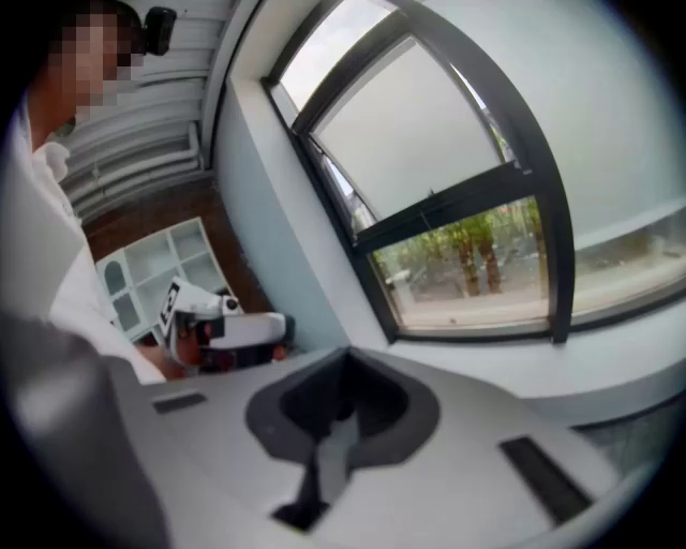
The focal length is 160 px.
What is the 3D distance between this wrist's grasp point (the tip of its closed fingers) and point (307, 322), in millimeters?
1089

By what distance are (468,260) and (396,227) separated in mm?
435

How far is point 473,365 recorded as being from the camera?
0.531 meters

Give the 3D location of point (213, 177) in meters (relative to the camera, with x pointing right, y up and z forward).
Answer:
(-1.611, 1.136, 1.483)

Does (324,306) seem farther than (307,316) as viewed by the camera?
No

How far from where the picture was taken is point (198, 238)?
4.097ft

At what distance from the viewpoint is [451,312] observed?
91.8 centimetres

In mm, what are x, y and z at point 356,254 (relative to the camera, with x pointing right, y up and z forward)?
(62, 90, 918)

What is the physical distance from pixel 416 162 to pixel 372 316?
911 millimetres

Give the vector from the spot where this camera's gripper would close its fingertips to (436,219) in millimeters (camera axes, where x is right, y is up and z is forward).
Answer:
(368, 255, 467)

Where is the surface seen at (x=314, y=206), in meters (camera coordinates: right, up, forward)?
(-0.169, 0.350, 0.840)

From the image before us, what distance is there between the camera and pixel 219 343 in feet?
0.362

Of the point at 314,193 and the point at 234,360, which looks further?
the point at 314,193

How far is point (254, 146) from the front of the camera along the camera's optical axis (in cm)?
66.2

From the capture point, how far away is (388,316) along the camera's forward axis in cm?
100.6

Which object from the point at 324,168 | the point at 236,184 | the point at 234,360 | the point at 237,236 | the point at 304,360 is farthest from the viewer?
the point at 237,236

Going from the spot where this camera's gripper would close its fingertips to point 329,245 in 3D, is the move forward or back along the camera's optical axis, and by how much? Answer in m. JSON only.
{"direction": "forward", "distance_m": 0.746}

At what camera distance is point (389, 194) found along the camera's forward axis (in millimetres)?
931

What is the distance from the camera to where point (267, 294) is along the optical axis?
1.641 m

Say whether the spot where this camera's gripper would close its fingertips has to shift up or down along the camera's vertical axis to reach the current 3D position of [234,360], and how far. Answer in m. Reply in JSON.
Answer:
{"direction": "down", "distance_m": 0.046}

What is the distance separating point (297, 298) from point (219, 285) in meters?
0.862

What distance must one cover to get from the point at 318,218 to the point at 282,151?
18.06 inches

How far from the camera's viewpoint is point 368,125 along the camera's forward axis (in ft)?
2.272

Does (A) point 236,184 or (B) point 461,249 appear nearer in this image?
(B) point 461,249

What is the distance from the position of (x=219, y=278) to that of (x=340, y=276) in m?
1.202

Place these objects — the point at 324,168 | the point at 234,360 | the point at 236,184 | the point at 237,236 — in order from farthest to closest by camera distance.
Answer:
the point at 237,236 → the point at 236,184 → the point at 324,168 → the point at 234,360

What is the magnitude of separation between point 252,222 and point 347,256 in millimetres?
774
